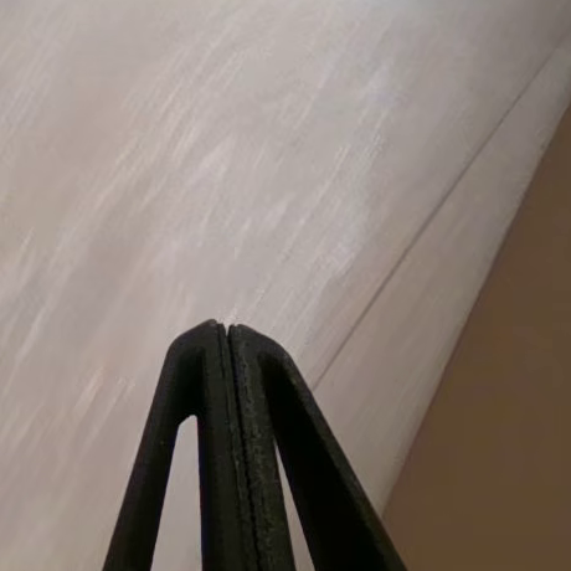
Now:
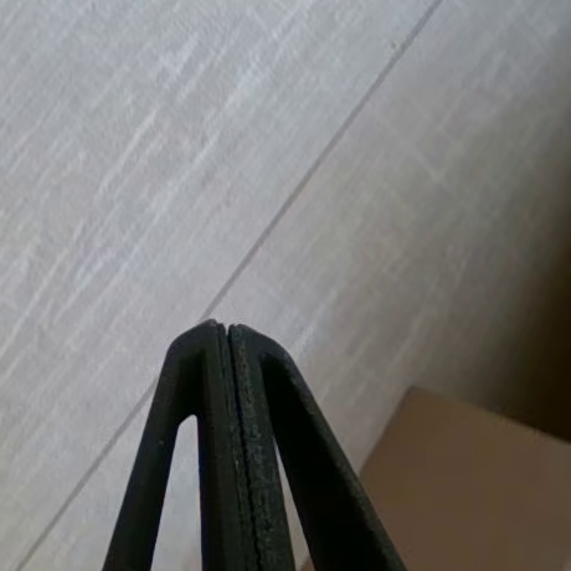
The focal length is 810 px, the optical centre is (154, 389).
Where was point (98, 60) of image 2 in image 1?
out of view
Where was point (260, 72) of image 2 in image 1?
out of view
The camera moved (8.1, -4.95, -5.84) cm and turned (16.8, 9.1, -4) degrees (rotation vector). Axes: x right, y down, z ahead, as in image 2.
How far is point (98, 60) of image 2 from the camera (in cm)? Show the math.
Match in image 1: out of view, so can't triangulate
Depth by eye ≈ 28.5 cm
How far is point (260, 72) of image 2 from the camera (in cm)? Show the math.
Match in image 1: out of view, so can't triangulate
Depth by eye ≈ 30.0 cm
